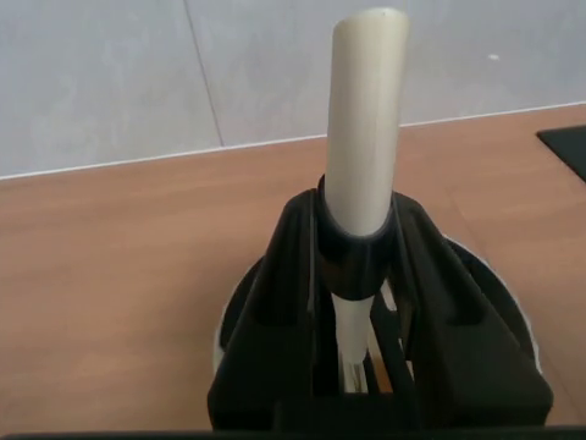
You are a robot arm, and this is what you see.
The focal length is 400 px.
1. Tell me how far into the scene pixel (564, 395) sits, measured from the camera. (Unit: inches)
About 13.1 inches
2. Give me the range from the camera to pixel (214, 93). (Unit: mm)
About 629 millimeters
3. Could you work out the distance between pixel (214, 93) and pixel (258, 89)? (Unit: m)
About 0.068 meters
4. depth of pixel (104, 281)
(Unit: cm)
About 46.5 centimeters
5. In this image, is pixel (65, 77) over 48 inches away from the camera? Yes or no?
No
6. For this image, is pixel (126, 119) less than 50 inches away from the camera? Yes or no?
Yes
